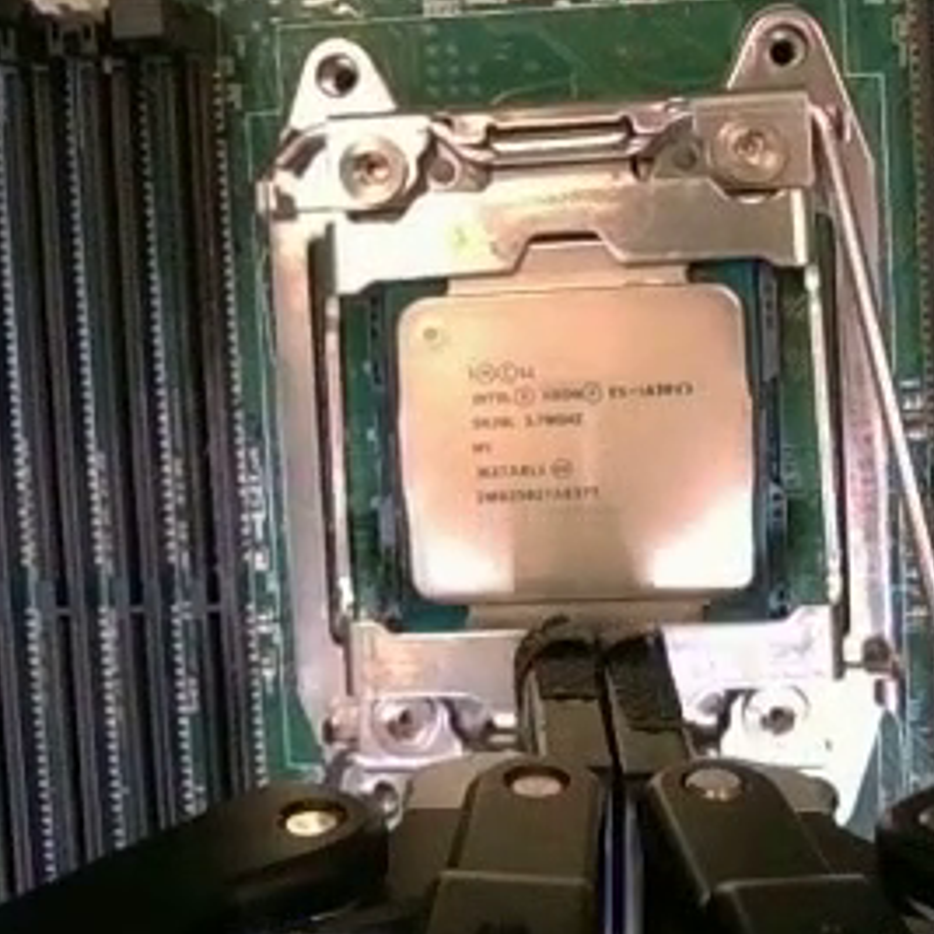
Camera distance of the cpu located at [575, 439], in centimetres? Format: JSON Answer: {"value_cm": 16.7}
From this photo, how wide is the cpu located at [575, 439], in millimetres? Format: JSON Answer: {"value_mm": 42}
